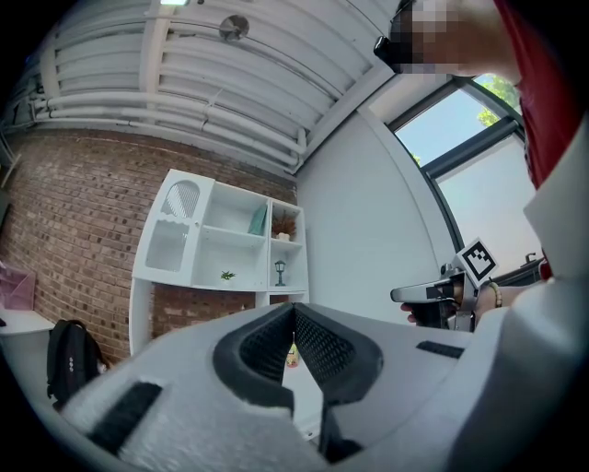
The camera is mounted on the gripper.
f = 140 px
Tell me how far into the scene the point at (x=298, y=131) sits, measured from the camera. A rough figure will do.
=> 1453 millimetres or so.
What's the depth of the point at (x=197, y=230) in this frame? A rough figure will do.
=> I'd say 644 millimetres.
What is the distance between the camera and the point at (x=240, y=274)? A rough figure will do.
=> Depth: 937 millimetres.
